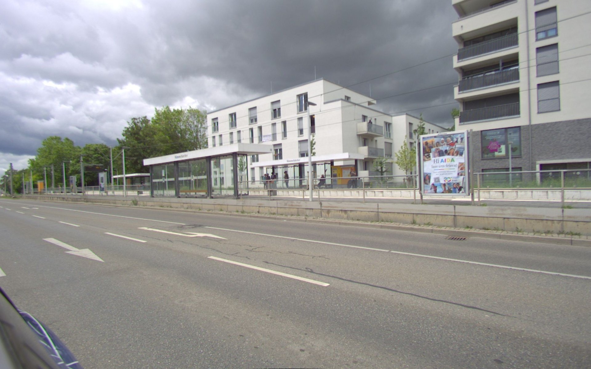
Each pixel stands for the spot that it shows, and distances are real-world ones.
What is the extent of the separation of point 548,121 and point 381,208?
2299 cm

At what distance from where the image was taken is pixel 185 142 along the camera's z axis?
203 ft

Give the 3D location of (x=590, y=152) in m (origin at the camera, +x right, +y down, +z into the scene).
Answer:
(22.34, -2.20, 22.91)

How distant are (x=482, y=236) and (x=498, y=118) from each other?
23.7m

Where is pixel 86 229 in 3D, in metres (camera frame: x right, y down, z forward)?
(-6.86, 1.51, 10.32)

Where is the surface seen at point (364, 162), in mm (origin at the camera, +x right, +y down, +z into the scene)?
(9998, -2700, 41525)

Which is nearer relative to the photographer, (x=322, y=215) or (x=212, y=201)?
(x=322, y=215)

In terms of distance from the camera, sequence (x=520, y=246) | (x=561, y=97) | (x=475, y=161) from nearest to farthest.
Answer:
(x=520, y=246), (x=475, y=161), (x=561, y=97)

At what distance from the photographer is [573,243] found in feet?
22.3

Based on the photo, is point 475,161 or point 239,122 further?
point 239,122

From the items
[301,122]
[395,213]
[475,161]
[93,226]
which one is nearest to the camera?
[475,161]

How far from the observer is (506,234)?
776 cm

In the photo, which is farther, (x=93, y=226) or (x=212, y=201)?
(x=212, y=201)

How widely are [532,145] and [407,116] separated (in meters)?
23.2

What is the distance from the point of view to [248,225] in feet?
35.3

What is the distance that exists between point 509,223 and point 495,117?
75.8 ft

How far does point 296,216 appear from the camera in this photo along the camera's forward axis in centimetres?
1220

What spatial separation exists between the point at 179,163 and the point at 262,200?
7.89 metres

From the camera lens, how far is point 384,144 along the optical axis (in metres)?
45.7

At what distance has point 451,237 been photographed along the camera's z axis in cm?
814

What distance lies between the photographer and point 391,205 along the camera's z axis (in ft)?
33.5

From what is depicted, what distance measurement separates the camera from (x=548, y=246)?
22.1 feet

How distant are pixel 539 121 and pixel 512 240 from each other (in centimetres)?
2359
